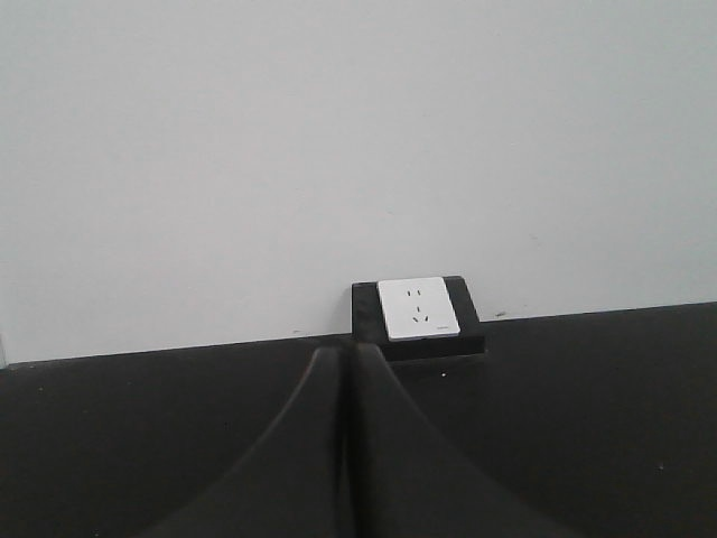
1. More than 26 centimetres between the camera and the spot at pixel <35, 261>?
yes
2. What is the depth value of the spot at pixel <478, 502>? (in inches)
From the viewpoint of this photo, the spot at pixel <478, 502> is 2.5 inches away.
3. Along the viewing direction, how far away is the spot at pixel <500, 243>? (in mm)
The spot at pixel <500, 243> lies at roughly 720 millimetres from the camera.
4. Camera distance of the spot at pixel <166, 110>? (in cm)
From the lens, the spot at pixel <166, 110> is about 62.2 centimetres away.
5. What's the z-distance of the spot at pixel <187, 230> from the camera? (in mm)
Seen from the camera, the spot at pixel <187, 230> lies at a depth of 663 millimetres.
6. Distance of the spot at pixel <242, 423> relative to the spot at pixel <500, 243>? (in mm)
Going straight from the spot at pixel <500, 243> to the spot at pixel <242, 423> covers 395 millimetres.
